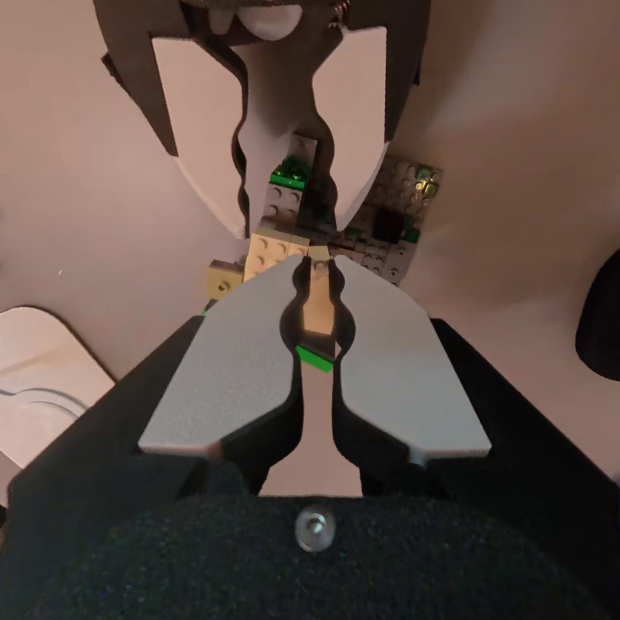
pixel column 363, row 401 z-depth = 7.3 cm
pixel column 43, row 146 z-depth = 22.4 cm
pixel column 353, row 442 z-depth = 7.3 cm
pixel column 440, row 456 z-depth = 6.4 cm
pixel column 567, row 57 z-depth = 17.9 cm
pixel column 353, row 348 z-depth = 8.5 cm
